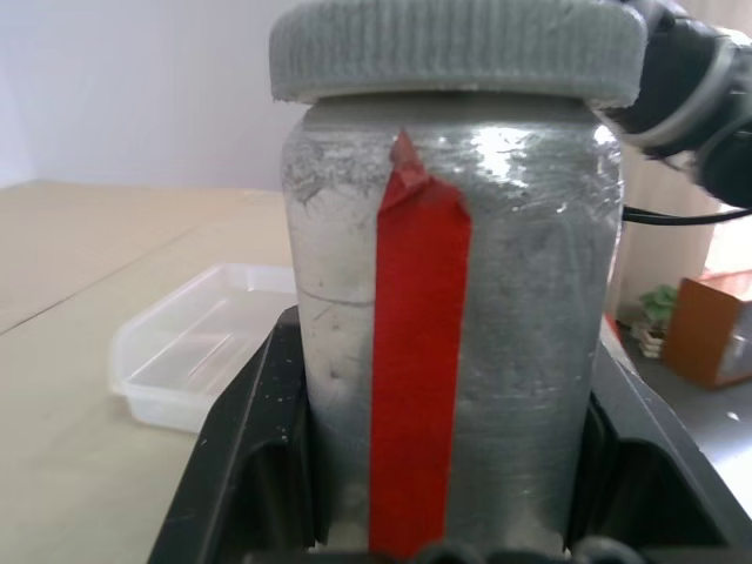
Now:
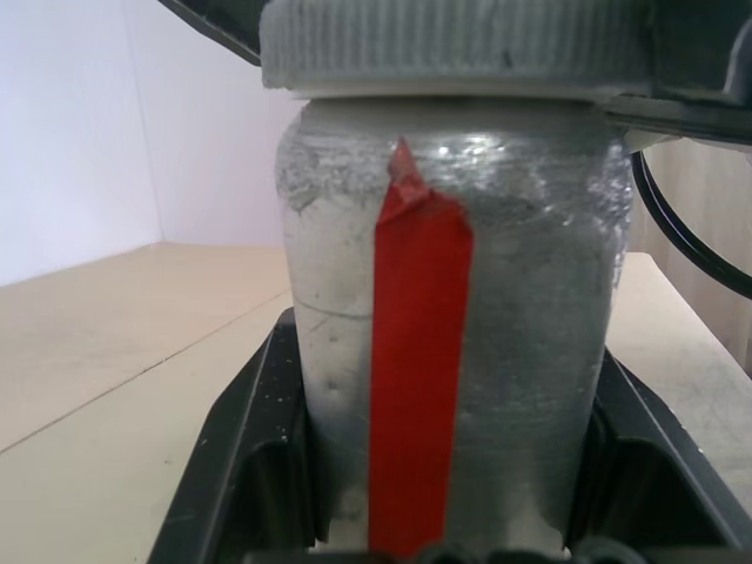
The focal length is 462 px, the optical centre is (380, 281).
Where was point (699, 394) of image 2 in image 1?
hidden
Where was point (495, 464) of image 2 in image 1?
moved
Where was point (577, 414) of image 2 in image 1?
on the gripper
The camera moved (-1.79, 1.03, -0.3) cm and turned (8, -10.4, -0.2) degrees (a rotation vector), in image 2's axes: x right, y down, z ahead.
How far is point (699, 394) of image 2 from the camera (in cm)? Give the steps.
In image 1: hidden, so can't triangulate
Estimated depth ≈ 27.0 cm
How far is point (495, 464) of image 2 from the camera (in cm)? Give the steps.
In image 1: it moved, so can't triangulate
Estimated depth ≈ 5.8 cm
